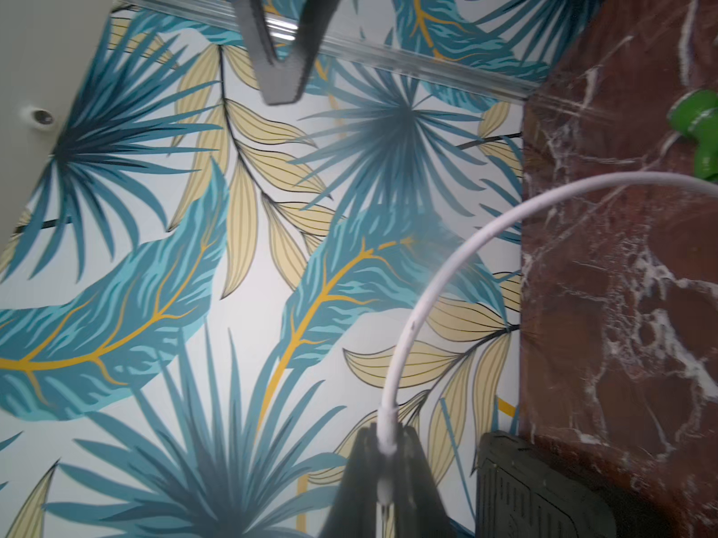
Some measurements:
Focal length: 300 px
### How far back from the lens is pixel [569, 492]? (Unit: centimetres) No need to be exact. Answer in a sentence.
I'd estimate 31 cm.

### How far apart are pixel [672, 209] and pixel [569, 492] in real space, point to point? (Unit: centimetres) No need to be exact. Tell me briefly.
32 cm or so.

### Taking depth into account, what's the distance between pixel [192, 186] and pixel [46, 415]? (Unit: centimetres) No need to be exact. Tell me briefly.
Roughly 42 cm in a straight line.

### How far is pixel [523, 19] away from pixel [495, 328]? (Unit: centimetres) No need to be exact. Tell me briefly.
Looks like 59 cm.

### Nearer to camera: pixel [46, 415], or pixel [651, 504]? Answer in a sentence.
Pretty sure it's pixel [651, 504].

